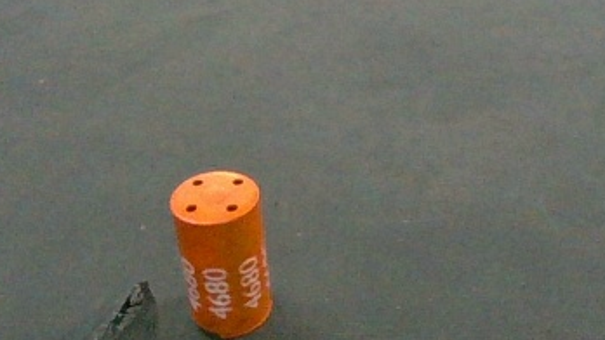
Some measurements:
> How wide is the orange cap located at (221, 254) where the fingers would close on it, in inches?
1.7
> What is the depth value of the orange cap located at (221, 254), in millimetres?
343
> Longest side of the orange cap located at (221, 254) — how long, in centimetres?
9.0
